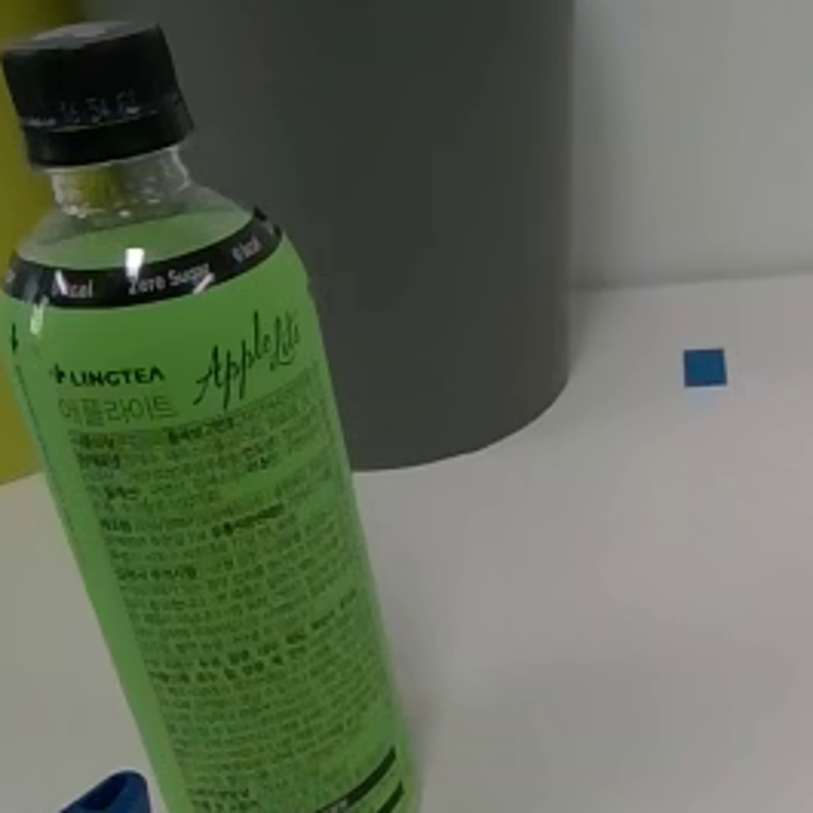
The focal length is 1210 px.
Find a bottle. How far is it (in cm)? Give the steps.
Pixel: (197, 477)
Opposite edges: (55, 499), (338, 418)
Apparent size = √((338 − 55)² + (499 − 418)²) = 294 px
Actual size ≈ 6.0 cm
Distance = focal length × actual size ÷ apparent size = 1210 × 6.0 ÷ 294 = 24.7 cm
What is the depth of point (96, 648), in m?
0.400
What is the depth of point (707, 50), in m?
0.588
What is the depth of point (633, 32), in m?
0.583
